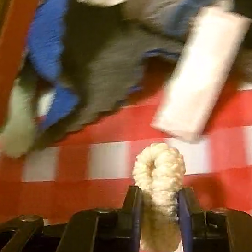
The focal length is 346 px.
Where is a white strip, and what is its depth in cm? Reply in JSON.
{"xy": [200, 74], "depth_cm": 22.2}
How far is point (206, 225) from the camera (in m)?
0.103
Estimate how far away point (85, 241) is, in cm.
8.3
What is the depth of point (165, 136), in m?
0.233
